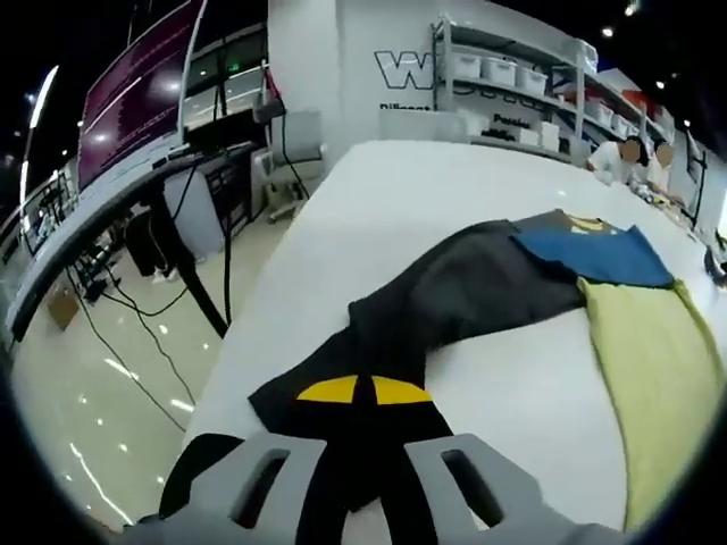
In terms of depth, which comes first from the camera: pixel <290, 246> or pixel <256, 186>? Answer: When pixel <290, 246> and pixel <256, 186> are compared by distance to the camera, the closer is pixel <290, 246>.
How far away does pixel <202, 181> sit from the point where this was shot? Answer: Seen from the camera, pixel <202, 181> lies at a depth of 1344 millimetres.
Which has the lower depth value, pixel <311, 243> or pixel <462, 151>? Answer: Comparing pixel <311, 243> with pixel <462, 151>, the nearer to the camera is pixel <311, 243>.
Distance between pixel <202, 181> and pixel <256, 186> please Answer: As the crow flies, pixel <202, 181> to pixel <256, 186> is 567 millimetres.
What is the distance between the camera and pixel <307, 340>? Answer: The range from the camera to pixel <307, 340> is 153 millimetres.
please estimate depth for pixel <256, 309> Answer: The image puts pixel <256, 309> at a depth of 177 millimetres.
